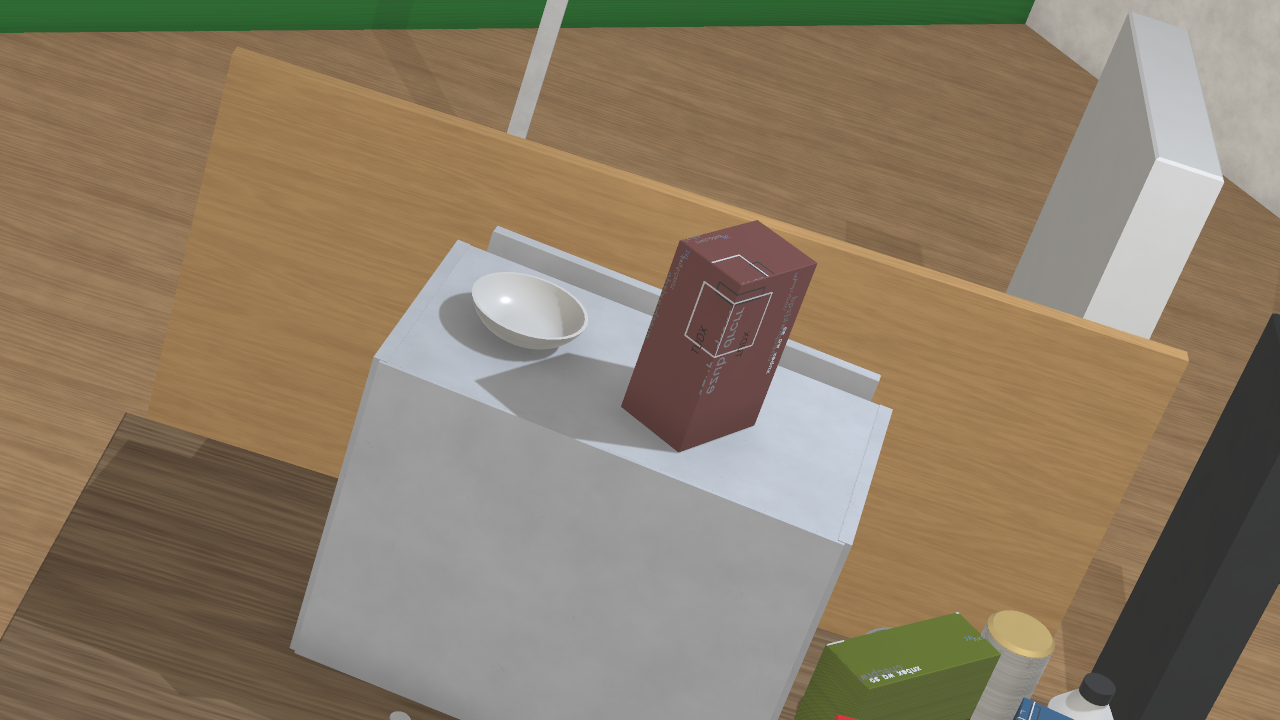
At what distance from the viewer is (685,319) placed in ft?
6.453

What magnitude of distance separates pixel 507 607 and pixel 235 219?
616mm

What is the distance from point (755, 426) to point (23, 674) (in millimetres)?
635

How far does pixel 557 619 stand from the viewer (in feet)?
6.750

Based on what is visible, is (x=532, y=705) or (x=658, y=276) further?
(x=658, y=276)

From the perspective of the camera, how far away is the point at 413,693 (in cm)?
212.7

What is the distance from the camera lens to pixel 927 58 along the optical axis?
5.565m

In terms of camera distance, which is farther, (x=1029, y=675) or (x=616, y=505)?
(x=1029, y=675)

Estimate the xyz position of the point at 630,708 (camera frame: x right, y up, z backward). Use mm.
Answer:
(-8, -294, -2082)

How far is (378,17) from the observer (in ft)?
15.815

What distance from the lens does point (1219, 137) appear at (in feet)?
18.061

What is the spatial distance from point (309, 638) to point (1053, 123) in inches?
142.81

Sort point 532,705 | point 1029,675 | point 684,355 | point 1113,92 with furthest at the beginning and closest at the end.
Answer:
point 1113,92
point 1029,675
point 532,705
point 684,355

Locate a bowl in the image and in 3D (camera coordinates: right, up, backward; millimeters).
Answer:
(528, 310), at (-95, 42, -2111)

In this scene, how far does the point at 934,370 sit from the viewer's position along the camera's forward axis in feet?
8.140

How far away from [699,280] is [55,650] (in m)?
0.620

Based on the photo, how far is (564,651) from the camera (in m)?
2.071

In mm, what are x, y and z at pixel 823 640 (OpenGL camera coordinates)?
(177, -271, -2385)
